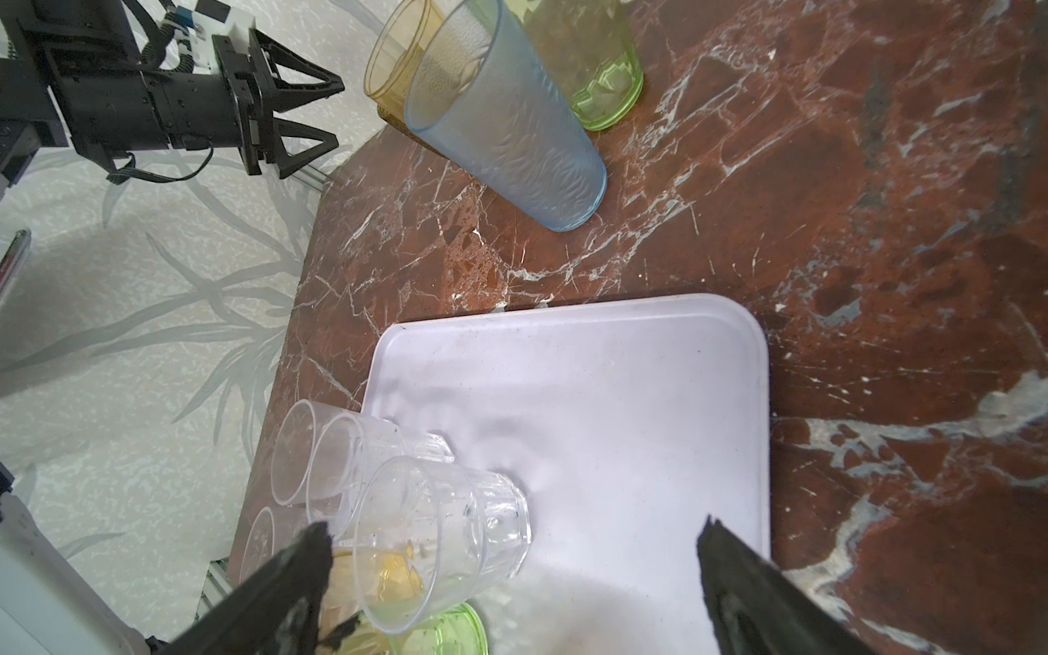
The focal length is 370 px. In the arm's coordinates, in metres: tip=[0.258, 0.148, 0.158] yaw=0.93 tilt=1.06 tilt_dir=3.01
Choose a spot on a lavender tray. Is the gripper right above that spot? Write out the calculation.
Lavender tray: pixel (624, 397)
Where the gripper would land: (687, 516)
Offset right in the image ≈ -0.026 m
Offset up in the image ≈ 0.064 m
Image right, in the arm's axes = (cos(yaw), sin(yaw)) = (cos(0.93), sin(0.93)) = (0.598, 0.802)
Image up, in the arm's axes = (-sin(yaw), cos(yaw)) = (-0.802, 0.598)
Move = offset right * image right + offset up * image up = -0.026 * (0.598, 0.802) + 0.064 * (-0.802, 0.598) = (-0.067, 0.017) m
Goal = tip + move = (0.258, 0.148) + (-0.067, 0.017) = (0.191, 0.165) m
Distance to move = sqrt((-0.067)^2 + 0.017^2) = 0.069 m
Lined up (within 0.02 m)? 0.069 >= 0.02, so no
